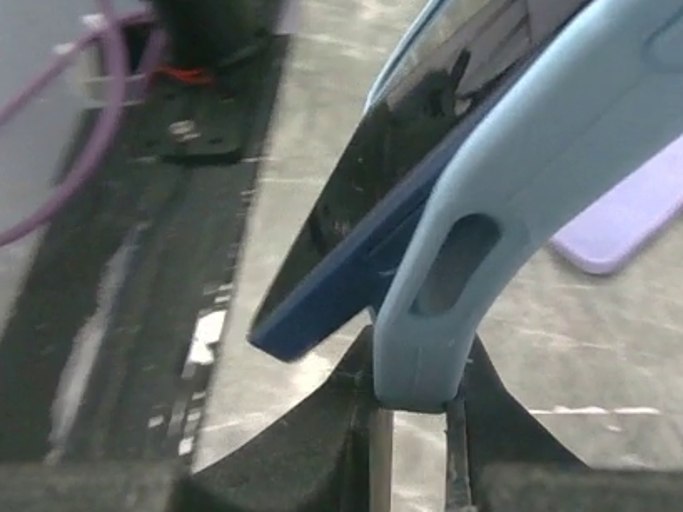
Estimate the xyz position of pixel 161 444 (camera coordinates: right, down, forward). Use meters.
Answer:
(-0.083, 0.088, 0.355)

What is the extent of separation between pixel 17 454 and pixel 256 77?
0.857ft

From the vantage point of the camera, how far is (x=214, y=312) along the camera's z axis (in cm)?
39.3

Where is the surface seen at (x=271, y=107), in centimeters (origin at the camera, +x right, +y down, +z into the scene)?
(-4.3, -9.5, 47.4)

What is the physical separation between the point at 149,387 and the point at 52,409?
47 millimetres

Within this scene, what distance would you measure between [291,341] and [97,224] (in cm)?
34.9

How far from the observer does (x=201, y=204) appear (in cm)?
43.8

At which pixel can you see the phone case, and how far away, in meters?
[667,42], 0.056 meters

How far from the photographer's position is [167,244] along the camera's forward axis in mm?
425

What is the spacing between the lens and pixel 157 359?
38.3cm

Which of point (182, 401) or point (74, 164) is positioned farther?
point (74, 164)

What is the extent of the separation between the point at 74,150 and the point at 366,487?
438 millimetres

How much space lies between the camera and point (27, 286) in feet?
1.397

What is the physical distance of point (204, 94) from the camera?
1.589 feet

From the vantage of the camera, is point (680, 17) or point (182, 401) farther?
point (182, 401)

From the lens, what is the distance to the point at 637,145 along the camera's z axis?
0.065 metres

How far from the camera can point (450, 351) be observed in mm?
94

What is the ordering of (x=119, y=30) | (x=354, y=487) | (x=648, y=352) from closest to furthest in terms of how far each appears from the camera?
(x=354, y=487) < (x=648, y=352) < (x=119, y=30)
